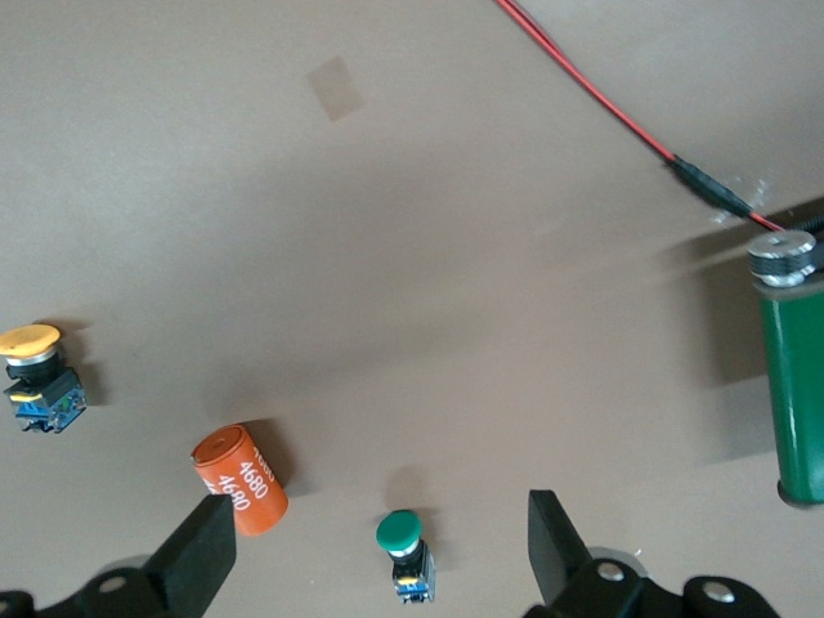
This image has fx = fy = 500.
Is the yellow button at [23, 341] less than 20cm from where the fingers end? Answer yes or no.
No

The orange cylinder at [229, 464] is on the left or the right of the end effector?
Left.

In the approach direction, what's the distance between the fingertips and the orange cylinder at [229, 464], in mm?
I'd say 204mm.

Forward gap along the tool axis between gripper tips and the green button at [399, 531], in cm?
About 23.7cm, forward only.

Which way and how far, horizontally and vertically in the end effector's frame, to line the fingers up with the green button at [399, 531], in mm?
To line the gripper up with the green button at [399, 531] in its own frame, it should move 4mm left and 139mm down.

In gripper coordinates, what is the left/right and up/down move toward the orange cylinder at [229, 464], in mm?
It's 130mm left and 68mm down in the gripper's frame.

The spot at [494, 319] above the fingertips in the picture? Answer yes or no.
Yes.

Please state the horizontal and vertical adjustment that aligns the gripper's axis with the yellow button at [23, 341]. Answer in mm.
The in-plane displacement from the gripper axis to the yellow button at [23, 341] amounts to 272mm left and 26mm up.

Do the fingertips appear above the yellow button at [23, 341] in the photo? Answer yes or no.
No.

